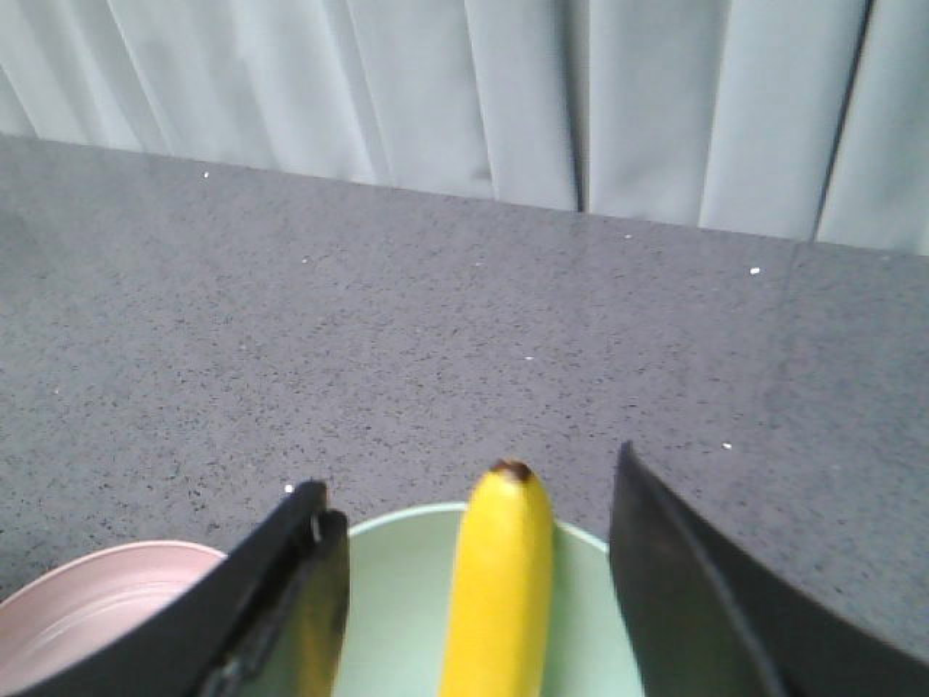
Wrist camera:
Toward which side of the photo does the green bowl seen at (x=401, y=552) have to be moved to sit in line with the gripper? right
In this image, which way should the gripper move vertically to get farther from the green bowl seen at (x=401, y=552)? Answer up or down. up
what vertical direction in the picture gets the gripper closer to the banana, down or up? down
hey, quick one: if someone slid the banana over to the green bowl seen at (x=401, y=552), would it be getting closer to the camera or farther from it? farther
